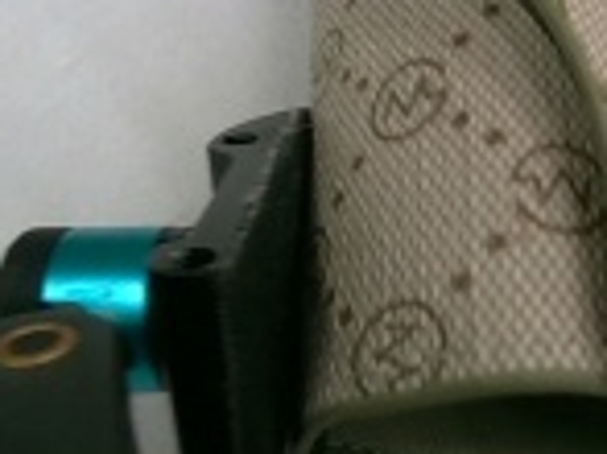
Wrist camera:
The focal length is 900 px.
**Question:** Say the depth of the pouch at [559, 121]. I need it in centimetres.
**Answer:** 7.5 centimeters

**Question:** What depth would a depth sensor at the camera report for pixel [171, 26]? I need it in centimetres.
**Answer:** 13.1 centimeters

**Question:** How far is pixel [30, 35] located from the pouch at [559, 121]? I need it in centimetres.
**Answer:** 8.5 centimeters

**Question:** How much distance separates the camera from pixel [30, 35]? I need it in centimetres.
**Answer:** 13.4 centimeters

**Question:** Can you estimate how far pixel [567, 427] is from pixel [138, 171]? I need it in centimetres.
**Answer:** 6.5 centimeters

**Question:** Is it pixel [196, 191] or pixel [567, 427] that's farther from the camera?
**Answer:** pixel [196, 191]

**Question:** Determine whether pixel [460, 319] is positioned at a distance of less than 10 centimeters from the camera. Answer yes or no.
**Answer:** yes

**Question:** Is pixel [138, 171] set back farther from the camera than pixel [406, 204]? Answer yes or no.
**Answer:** yes

